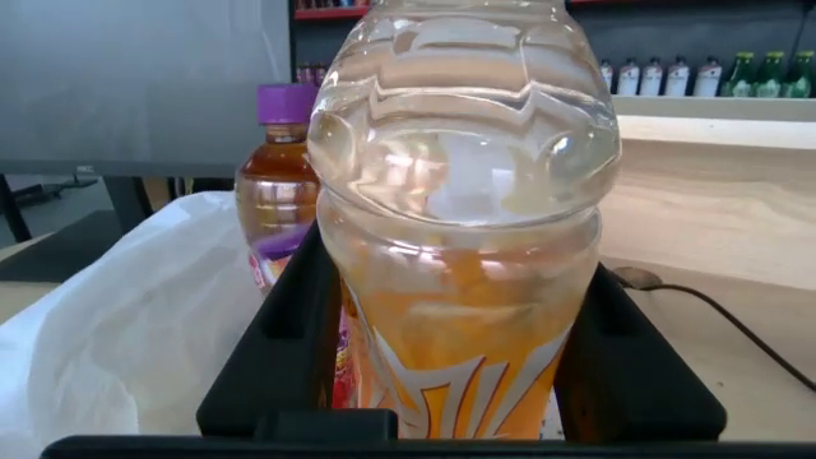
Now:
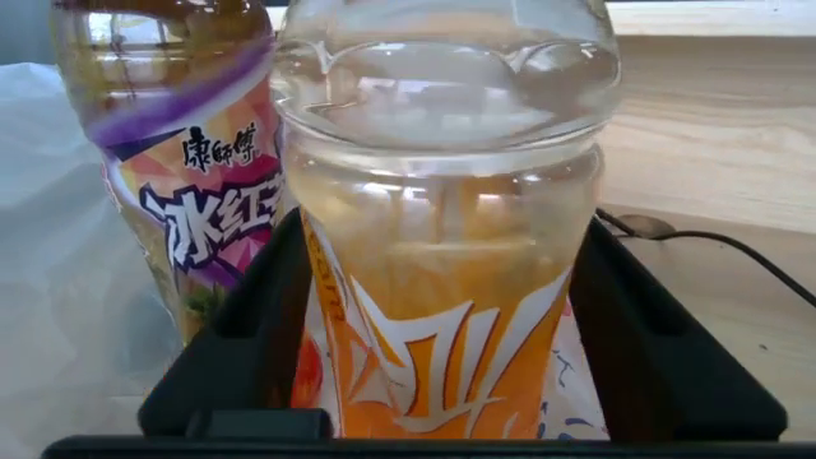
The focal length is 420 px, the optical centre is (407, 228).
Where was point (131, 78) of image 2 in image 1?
[280, 217]
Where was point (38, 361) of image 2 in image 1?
[176, 385]
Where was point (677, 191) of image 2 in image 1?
[664, 247]
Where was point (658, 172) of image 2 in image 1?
[646, 231]
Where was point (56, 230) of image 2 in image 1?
[193, 291]
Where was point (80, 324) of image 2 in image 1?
[200, 358]
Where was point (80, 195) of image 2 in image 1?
[211, 268]
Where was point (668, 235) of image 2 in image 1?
[655, 286]
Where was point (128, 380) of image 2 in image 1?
hidden
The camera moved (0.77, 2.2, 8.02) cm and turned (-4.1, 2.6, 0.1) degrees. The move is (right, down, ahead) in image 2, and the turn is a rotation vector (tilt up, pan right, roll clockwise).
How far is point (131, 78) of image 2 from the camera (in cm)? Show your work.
Match in image 1: (280, 217)
Lens distortion: small
Without the rotation = (280, 217) rotated by (4.1, -2.6, -0.1) degrees = (258, 187)
Parallax in x = 258 − 131 = 127 px
Pixels from centre = 258 − 407 = -149 px
Depth = (focal length × move right − pixels from centre × move ahead) / parallax = (420 × 0.77 − (-149) × 8.02) / 127 = (323.4 − (-1194.98)) / 127 = 1518.38 / 127 = 12.0 cm
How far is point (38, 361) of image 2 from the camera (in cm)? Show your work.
Match in image 1: (176, 385)
Lens distortion: small
Without the rotation = (176, 385) rotated by (4.1, -2.6, -0.1) degrees = (157, 356)
Parallax in x = 157 − 38 = 119 px
Pixels from centre = 157 − 407 = -250 px
Depth = (focal length × move right − pixels from centre × move ahead) / parallax = (420 × 0.77 − (-250) × 8.02) / 119 = (323.4 − (-2005)) / 119 = 2328.4 / 119 = 19.6 cm
